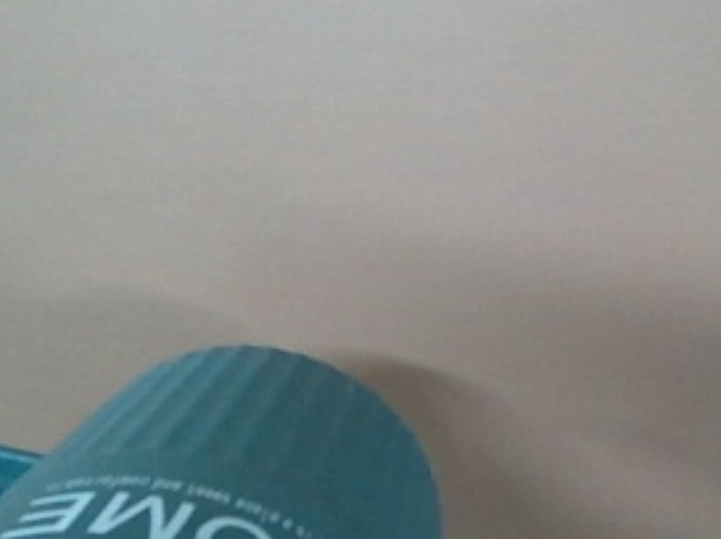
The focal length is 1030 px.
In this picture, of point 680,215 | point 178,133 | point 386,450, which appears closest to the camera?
point 386,450

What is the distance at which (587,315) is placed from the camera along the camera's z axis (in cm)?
23.4

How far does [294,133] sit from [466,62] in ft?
0.14

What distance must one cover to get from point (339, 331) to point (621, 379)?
6.8cm

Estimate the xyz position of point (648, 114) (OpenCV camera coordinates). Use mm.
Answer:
(64, -34, 224)

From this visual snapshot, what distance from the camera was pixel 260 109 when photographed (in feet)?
0.79

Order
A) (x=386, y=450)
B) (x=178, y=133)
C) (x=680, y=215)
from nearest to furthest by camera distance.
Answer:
(x=386, y=450), (x=680, y=215), (x=178, y=133)

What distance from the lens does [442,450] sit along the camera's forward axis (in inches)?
9.72

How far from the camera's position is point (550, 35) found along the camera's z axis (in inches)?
8.89

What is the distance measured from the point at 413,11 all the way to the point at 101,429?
0.391 ft

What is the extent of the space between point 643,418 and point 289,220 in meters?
0.10

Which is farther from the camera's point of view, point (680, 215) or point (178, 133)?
point (178, 133)

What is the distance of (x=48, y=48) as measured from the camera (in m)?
0.25

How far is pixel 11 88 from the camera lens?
253mm

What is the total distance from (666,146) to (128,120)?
4.87 inches

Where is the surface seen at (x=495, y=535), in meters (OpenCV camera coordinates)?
(0.033, 0.066, 0.248)

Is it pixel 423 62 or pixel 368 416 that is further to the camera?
pixel 423 62

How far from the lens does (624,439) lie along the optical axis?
0.24 metres

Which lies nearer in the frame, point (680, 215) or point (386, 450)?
point (386, 450)

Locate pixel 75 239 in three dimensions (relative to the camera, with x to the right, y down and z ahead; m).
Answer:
(-0.067, -0.007, 0.256)

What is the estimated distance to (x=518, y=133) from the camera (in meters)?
0.23

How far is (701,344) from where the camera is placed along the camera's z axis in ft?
0.75

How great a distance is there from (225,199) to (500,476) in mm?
93
